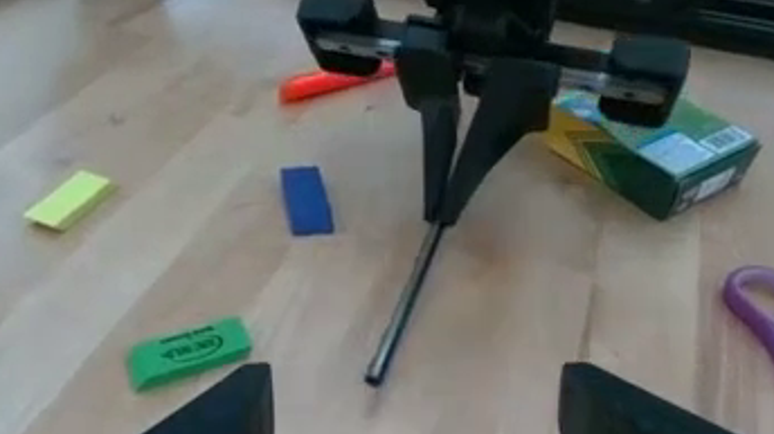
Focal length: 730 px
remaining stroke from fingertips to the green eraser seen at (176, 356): 0.16 metres
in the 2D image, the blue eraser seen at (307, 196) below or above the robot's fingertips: above
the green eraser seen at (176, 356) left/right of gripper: left
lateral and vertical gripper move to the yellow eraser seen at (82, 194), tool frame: left: 0.15 metres and down: 0.03 metres
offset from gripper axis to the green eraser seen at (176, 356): left: 0.08 metres and down: 0.08 metres
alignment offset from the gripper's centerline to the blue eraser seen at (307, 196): left: 0.04 metres and down: 0.04 metres
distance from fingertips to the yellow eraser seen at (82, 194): 0.30 metres
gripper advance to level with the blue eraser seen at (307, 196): 0.27 metres
